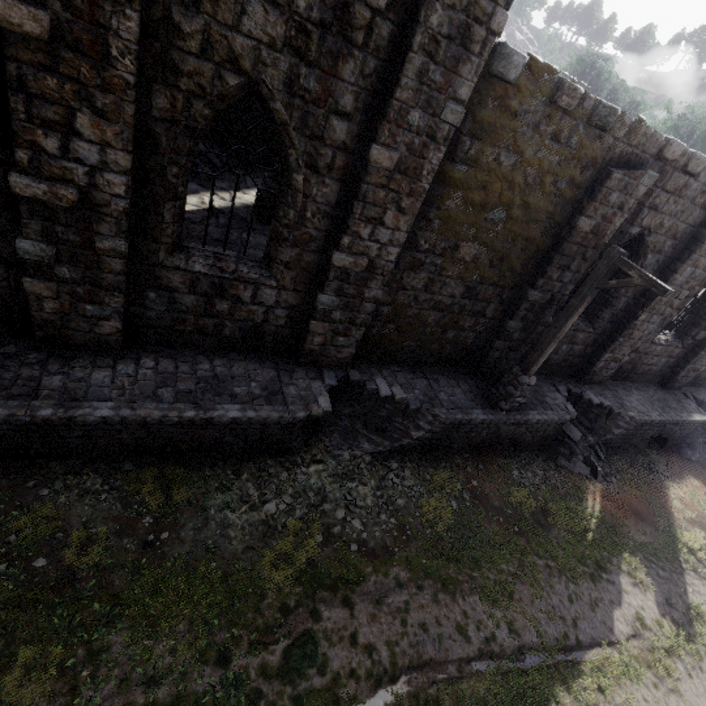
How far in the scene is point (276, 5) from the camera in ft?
17.9

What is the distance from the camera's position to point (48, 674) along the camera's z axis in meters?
5.18

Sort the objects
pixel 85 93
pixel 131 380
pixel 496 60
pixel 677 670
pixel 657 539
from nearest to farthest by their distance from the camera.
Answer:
1. pixel 85 93
2. pixel 496 60
3. pixel 131 380
4. pixel 677 670
5. pixel 657 539

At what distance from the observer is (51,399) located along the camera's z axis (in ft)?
22.7

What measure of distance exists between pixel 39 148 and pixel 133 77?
1552mm

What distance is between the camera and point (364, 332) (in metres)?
9.88

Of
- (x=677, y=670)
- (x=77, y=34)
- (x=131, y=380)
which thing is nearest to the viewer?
(x=77, y=34)

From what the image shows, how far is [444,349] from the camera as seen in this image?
36.6ft

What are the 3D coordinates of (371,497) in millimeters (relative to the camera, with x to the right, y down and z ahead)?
(415, 3057, 8904)

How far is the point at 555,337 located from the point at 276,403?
21.5ft

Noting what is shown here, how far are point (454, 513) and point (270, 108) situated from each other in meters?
8.56

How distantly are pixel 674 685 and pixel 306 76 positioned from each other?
507 inches

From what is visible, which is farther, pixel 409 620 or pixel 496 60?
pixel 409 620

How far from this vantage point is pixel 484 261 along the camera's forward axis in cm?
951

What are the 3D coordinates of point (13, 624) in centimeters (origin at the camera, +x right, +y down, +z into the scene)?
(-415, 333, 549)

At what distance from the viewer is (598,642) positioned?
8.21 meters

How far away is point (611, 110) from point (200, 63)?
24.3ft

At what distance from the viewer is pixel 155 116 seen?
5938 mm

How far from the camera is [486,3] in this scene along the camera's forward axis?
229 inches

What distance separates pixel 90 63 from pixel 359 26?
3.53 metres

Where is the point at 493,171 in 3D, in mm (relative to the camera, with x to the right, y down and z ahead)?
(2794, -3578, 7987)

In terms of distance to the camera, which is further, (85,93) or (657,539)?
(657,539)

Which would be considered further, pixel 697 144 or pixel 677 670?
pixel 697 144
